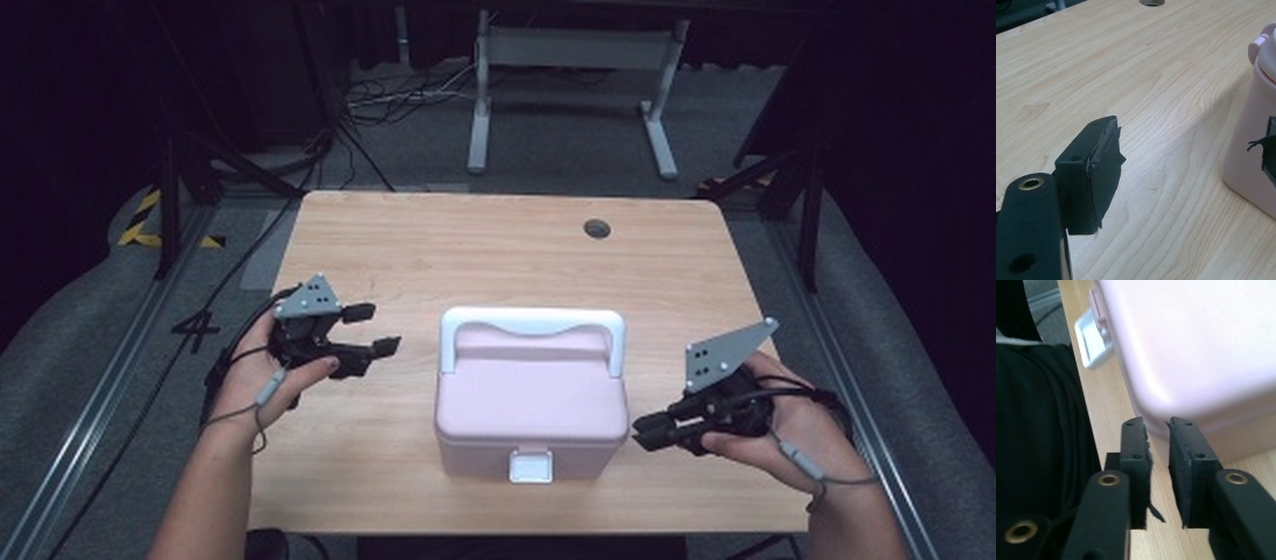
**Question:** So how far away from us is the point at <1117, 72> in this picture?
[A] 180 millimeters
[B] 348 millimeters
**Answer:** [B] 348 millimeters

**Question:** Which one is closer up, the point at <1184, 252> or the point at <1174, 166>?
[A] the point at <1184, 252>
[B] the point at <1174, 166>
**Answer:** [A] the point at <1184, 252>

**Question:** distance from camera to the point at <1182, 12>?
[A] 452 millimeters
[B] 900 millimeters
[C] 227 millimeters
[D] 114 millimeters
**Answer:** [A] 452 millimeters

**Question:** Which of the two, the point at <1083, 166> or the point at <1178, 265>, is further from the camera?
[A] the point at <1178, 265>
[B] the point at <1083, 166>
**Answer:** [A] the point at <1178, 265>

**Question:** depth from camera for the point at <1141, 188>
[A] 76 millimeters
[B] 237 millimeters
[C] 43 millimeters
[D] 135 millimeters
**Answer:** [B] 237 millimeters

